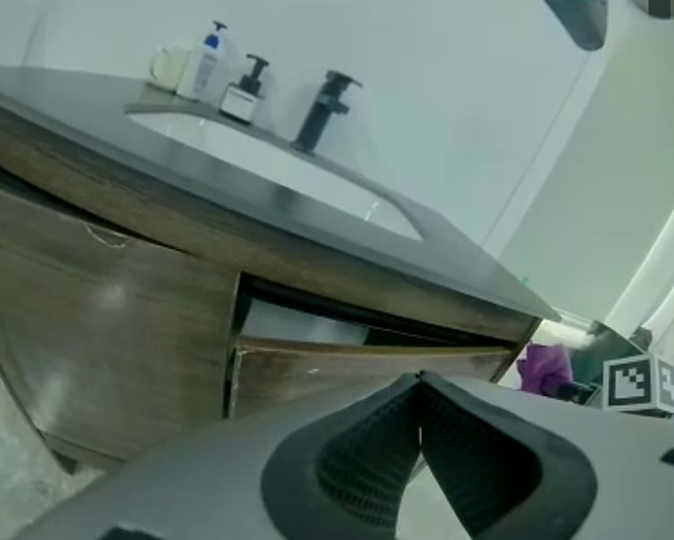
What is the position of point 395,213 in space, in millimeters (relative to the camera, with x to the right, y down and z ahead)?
(109, -108, 510)

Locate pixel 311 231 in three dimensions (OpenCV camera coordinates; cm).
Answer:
(-2.1, -3.0, 22.4)

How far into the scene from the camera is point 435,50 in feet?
1.70

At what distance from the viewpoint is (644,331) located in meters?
1.59

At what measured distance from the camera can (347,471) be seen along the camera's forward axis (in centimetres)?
7.3

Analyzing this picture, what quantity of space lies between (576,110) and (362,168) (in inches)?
29.62

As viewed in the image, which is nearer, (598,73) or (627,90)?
(598,73)

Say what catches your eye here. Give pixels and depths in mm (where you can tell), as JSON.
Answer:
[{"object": "black faucet", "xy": [326, 106], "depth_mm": 506}, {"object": "cloth", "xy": [547, 366], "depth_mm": 331}, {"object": "sink cabinet", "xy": [93, 315]}]

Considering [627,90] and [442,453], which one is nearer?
[442,453]

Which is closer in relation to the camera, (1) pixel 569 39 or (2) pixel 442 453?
(2) pixel 442 453

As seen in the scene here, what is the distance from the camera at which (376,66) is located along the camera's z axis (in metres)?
0.54

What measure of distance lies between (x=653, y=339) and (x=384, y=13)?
3713mm

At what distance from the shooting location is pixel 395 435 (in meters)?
0.09

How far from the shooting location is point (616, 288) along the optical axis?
1.26 meters

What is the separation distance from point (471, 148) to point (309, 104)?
1.456 feet

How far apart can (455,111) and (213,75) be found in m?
0.60

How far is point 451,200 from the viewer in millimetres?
718

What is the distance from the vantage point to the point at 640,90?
23.77 inches
